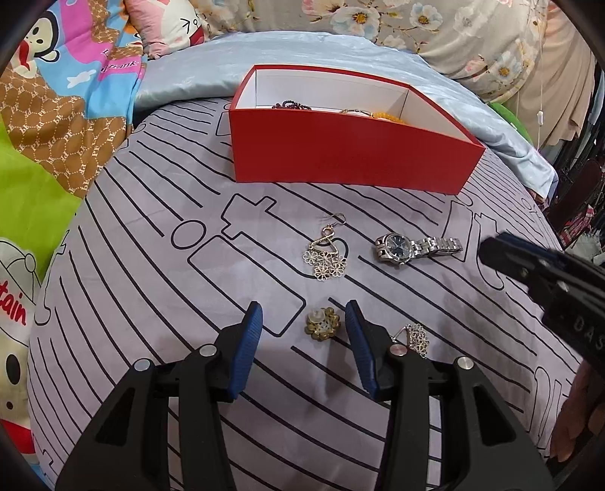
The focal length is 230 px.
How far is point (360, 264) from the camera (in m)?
0.149
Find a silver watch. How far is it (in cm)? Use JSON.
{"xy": [411, 247], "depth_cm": 15.5}
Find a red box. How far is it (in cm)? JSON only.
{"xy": [348, 150], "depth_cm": 16.3}
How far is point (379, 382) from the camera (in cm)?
6.4
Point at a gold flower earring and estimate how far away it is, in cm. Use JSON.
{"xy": [326, 257], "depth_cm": 14.9}
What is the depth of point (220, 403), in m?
0.093
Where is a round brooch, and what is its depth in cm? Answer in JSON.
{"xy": [321, 323], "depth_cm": 12.3}
